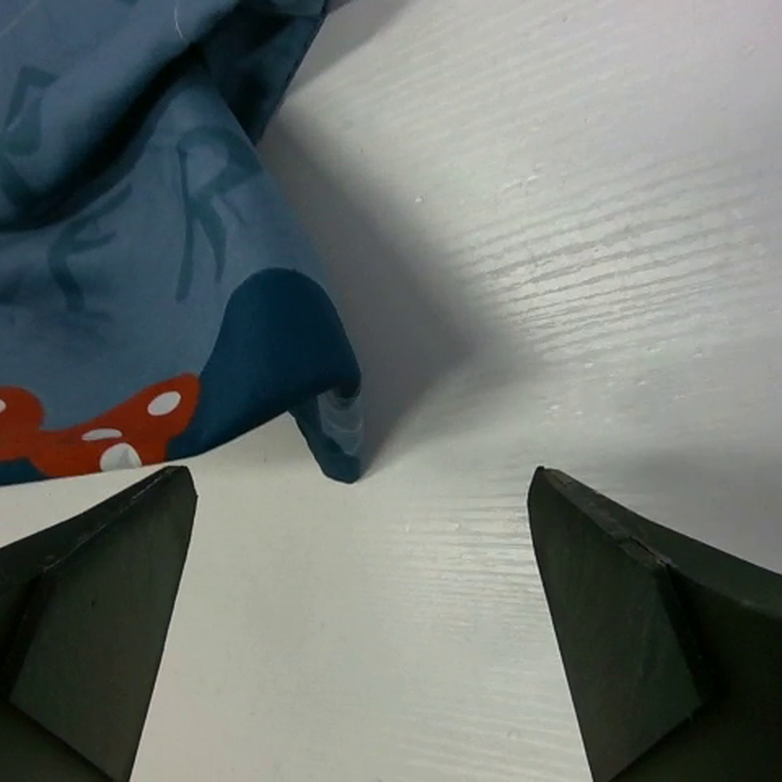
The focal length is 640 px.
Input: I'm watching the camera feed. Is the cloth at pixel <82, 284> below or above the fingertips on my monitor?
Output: The cloth at pixel <82, 284> appears above the fingertips in the picture.
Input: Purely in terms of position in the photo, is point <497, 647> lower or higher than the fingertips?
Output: In the photo, point <497, 647> appears lower than the fingertips.
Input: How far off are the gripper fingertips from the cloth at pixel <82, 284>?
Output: It measures 0.153 metres.
